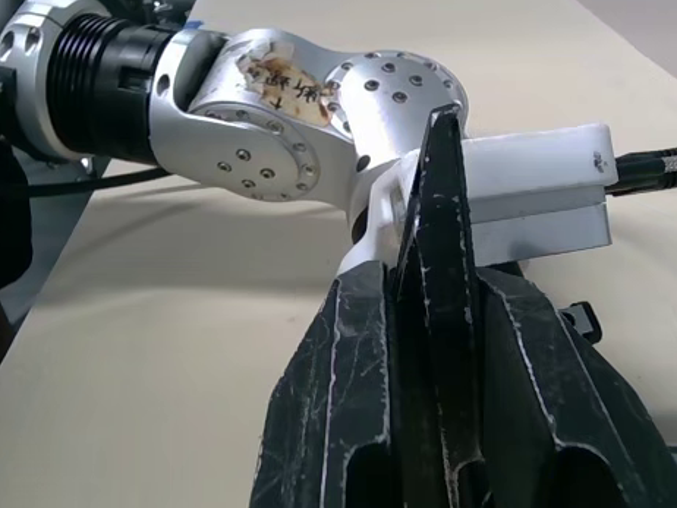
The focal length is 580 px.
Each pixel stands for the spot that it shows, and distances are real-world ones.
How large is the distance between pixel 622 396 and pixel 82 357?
228 millimetres

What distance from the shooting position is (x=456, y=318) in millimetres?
80

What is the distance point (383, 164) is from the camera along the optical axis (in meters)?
0.196

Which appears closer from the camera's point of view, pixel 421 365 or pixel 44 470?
pixel 421 365

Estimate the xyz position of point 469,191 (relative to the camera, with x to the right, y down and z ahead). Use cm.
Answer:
(2.6, -1.2, 11.0)

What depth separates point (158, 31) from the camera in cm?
22.3

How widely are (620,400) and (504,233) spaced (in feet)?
0.187

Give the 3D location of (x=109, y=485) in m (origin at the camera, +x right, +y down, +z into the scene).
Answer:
(-0.074, 0.076, 0.199)

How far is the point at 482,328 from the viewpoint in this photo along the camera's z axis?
81 mm

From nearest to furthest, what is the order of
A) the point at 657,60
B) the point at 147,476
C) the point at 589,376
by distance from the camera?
the point at 589,376, the point at 147,476, the point at 657,60

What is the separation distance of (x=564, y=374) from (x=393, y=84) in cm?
16.3

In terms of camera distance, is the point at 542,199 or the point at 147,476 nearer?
the point at 542,199

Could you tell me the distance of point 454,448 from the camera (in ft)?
0.269

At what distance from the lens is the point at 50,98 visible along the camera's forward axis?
0.739 feet

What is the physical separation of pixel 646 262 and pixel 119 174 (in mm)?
271

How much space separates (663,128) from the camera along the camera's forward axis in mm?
345

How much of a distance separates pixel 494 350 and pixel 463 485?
2.1 centimetres

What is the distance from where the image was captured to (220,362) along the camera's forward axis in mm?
237

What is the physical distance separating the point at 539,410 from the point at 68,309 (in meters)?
0.250

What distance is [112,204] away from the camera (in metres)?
0.328

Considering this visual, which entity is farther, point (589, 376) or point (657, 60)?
point (657, 60)

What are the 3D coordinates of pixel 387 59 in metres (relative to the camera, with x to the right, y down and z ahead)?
(0.019, -0.074, 0.215)

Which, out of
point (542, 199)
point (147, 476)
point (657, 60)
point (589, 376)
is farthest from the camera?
point (657, 60)
